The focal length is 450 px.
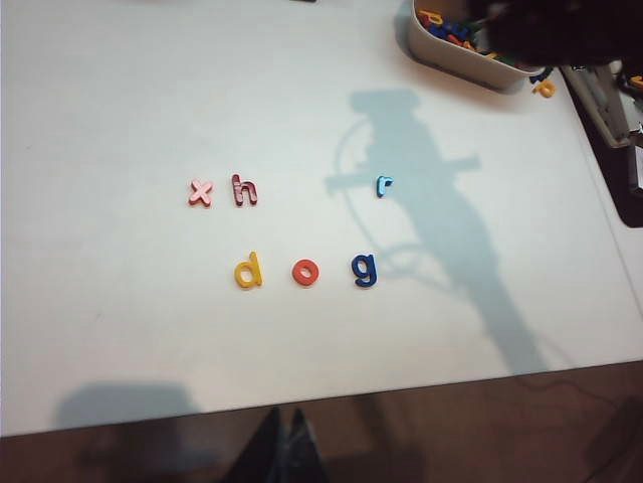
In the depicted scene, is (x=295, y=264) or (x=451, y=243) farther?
(x=451, y=243)

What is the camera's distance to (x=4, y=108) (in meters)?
0.41

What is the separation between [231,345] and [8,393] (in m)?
0.16

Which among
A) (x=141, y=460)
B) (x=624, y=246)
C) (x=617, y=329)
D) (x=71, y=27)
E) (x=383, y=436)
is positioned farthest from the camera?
(x=383, y=436)

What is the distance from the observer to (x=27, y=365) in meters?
0.34

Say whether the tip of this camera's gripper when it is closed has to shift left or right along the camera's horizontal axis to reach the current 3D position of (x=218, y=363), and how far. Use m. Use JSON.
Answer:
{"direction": "left", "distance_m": 0.084}

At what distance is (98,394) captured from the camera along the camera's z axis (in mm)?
351

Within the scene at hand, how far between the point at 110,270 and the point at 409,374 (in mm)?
281

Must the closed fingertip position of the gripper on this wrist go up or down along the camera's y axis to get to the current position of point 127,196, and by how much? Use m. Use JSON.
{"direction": "up", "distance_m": 0.080}

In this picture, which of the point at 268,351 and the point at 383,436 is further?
the point at 383,436

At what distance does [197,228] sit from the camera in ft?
1.38

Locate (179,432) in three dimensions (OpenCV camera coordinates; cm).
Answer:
(-33.6, 42.2, 102.3)

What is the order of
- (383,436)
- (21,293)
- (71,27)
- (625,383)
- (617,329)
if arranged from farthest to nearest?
(625,383) → (383,436) → (617,329) → (71,27) → (21,293)

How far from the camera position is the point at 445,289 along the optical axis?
47.1cm

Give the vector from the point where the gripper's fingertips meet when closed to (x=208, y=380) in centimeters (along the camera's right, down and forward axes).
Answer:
(-9.1, 7.5, 28.1)

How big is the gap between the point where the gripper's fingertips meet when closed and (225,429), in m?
1.05

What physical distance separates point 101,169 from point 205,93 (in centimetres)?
13.4

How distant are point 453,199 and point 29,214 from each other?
0.41 metres

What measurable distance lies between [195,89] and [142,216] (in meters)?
0.15

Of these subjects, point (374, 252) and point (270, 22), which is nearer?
point (374, 252)

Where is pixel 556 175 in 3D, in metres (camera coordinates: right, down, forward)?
(0.285, -0.085, 0.578)

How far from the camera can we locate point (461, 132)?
56.0 centimetres

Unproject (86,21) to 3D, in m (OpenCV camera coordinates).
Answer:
(-0.250, -0.228, 0.471)

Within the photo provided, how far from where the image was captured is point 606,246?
55.7 centimetres

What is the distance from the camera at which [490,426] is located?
3.981ft

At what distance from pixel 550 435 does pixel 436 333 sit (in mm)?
1033

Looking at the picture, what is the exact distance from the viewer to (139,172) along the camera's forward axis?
0.43 metres
